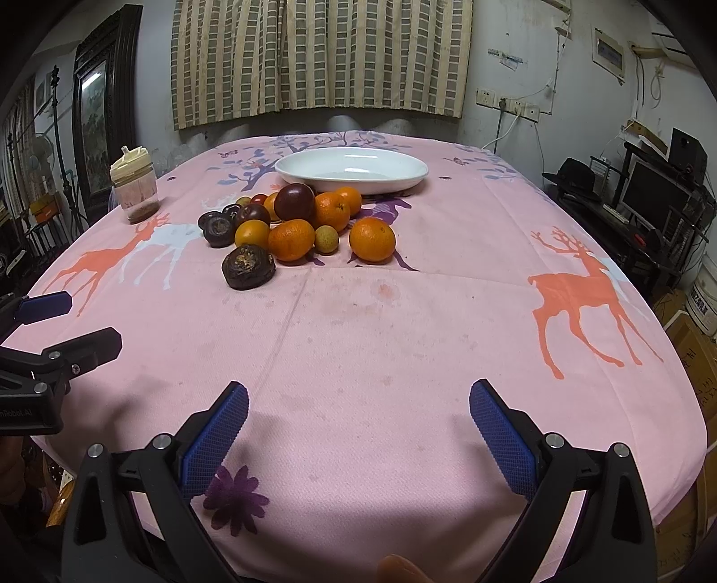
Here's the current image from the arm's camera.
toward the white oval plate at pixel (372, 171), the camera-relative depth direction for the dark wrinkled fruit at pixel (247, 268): farther
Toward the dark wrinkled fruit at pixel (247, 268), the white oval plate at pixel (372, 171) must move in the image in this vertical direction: down.
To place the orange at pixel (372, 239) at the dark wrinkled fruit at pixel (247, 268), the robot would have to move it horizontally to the left in the image.
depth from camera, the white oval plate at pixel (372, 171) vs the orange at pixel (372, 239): farther
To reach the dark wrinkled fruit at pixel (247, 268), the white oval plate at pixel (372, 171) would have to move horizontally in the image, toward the left.
